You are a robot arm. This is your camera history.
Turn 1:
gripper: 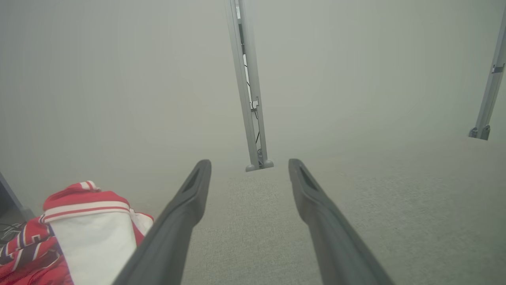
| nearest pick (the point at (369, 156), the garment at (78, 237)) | the garment at (78, 237) |
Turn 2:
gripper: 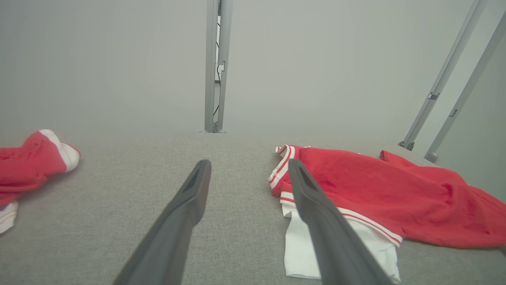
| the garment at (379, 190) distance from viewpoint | 29.6cm |
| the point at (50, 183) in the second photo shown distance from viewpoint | 24.5cm |
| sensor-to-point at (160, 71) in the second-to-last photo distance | 62.5cm |
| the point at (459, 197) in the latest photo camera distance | 28.7cm |
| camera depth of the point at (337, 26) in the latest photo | 67.5cm |
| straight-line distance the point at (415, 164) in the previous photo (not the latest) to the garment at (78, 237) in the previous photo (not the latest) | 57.5cm |
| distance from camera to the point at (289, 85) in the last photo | 75.1cm |
